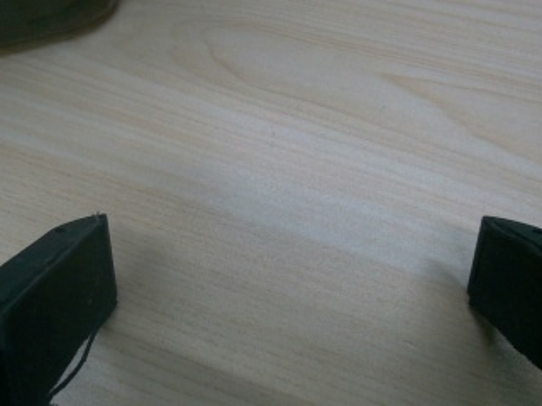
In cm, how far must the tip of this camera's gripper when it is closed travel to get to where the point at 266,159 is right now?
2.2

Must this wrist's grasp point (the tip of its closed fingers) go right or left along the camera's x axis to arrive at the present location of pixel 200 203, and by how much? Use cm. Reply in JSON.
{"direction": "left", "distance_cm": 2.6}

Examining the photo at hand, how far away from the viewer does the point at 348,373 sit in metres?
0.09

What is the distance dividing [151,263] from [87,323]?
3.2 centimetres

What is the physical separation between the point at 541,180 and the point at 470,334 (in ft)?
0.19

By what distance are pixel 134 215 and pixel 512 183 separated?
4.56 inches

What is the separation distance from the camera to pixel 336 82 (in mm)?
133

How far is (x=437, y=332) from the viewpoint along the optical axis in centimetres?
9.5

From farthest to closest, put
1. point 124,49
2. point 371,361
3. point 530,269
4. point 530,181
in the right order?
point 124,49, point 530,181, point 371,361, point 530,269

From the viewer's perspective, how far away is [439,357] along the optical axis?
0.09 metres

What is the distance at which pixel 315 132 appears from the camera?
12.3cm

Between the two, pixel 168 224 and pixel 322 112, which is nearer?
pixel 168 224

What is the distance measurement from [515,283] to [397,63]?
3.68 inches

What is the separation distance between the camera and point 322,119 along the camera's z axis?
0.12 metres

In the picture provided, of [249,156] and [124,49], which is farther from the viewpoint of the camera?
[124,49]

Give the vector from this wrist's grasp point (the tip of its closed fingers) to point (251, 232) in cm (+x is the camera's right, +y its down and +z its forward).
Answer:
(-1.1, 0.2, -0.7)

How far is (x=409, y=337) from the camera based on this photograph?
3.71 inches

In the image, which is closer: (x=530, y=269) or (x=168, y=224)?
(x=530, y=269)

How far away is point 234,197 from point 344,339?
5.0 centimetres

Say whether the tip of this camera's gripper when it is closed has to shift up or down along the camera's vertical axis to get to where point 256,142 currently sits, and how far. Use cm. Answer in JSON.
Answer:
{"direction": "up", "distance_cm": 2.6}

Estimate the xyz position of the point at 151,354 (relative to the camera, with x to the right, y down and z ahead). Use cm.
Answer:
(-3.0, 3.8, 9.0)

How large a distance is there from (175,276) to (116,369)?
26mm

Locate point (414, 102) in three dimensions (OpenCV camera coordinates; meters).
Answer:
(0.050, -0.035, 0.130)

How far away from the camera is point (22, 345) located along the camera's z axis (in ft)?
0.17

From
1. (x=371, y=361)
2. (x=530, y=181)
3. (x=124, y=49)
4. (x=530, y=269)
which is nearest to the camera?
(x=530, y=269)

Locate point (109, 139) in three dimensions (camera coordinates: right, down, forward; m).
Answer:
(-0.053, -0.021, 0.119)

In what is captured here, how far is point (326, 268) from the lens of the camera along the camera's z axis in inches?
4.01
